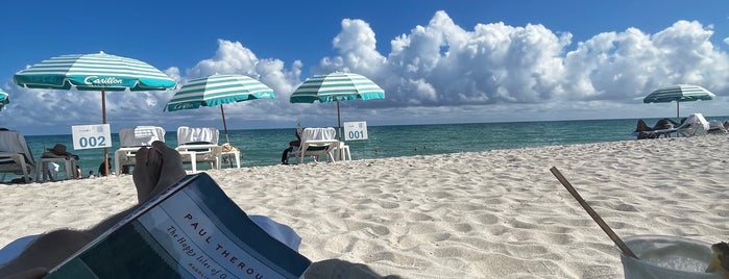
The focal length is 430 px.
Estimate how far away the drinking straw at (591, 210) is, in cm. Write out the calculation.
Edges: (550, 167), (632, 257)
Actual size ≈ 23.4 cm
Size in the image = √((632 − 550)² + (257 − 167)²) = 122 px
Depth = focal length × actual size ÷ size in the image = 430 × 23.4 ÷ 122 = 82.5 cm
